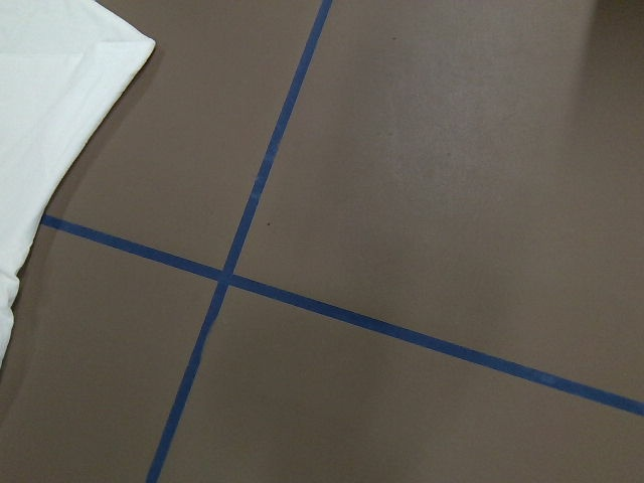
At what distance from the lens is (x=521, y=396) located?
1.230 feet

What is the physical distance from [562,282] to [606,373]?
0.079 meters

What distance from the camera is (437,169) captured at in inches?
16.43

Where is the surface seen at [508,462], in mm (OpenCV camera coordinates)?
(146, 175, 366)

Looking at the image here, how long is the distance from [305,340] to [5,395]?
0.266m

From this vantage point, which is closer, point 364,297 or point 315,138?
point 364,297

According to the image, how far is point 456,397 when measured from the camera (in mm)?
378

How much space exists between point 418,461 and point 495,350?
0.357 feet

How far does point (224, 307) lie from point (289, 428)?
11.4cm

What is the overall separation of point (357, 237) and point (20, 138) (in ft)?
1.115

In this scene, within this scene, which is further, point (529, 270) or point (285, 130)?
point (285, 130)

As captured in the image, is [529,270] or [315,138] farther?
[315,138]

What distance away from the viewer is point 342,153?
1.401 ft

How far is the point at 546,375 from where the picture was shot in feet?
1.236

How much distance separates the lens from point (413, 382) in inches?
15.06

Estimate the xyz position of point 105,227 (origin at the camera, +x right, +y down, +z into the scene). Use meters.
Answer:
(-0.201, -0.011, 0.428)

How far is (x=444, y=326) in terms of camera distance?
1.279 feet

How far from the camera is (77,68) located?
0.461 metres

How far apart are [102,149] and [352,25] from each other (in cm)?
26.9

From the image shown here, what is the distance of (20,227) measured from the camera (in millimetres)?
426

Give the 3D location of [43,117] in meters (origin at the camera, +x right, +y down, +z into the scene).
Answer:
(-0.272, -0.119, 0.451)
